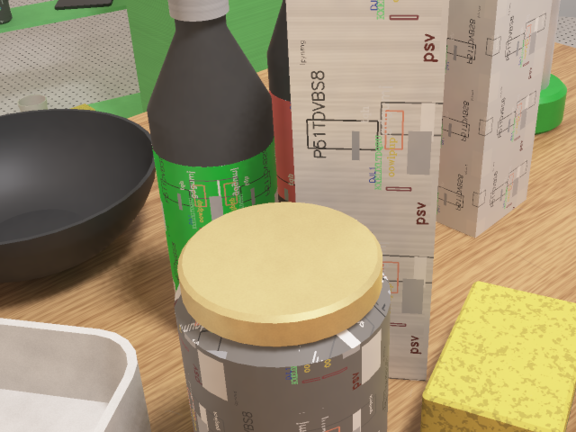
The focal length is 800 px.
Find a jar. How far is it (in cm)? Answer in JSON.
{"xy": [284, 322], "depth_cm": 28.7}
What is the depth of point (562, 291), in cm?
51.0
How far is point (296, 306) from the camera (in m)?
0.29
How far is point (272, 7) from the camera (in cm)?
152.2
